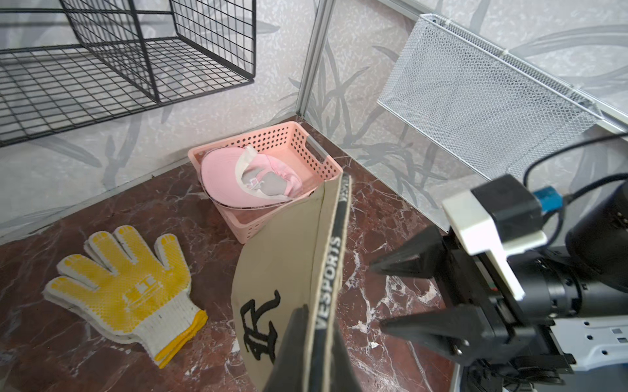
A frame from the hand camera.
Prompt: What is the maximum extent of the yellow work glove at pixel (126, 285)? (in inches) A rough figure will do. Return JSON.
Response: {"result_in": 9}

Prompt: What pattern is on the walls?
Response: The walls have a grey leaf-like pattern on a pale background.

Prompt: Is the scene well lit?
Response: Yes, the scene is bright enough to see the objects clearly.

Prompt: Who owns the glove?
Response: Can't tell from the photo.

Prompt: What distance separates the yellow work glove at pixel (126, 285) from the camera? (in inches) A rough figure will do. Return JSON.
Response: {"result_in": 14}

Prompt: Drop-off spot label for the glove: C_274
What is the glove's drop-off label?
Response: C_274

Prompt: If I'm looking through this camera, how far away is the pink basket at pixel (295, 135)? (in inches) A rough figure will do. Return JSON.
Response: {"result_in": 25}

